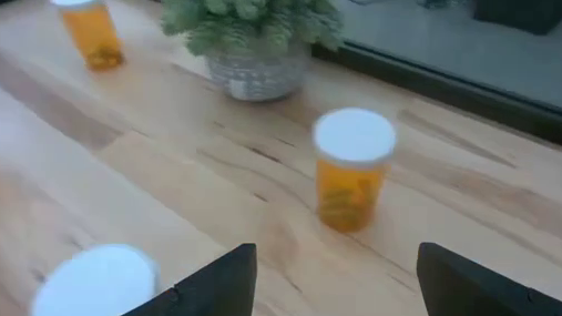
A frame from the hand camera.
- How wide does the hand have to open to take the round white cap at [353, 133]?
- About 4 centimetres across.
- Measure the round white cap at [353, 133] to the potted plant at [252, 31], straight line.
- 12 centimetres
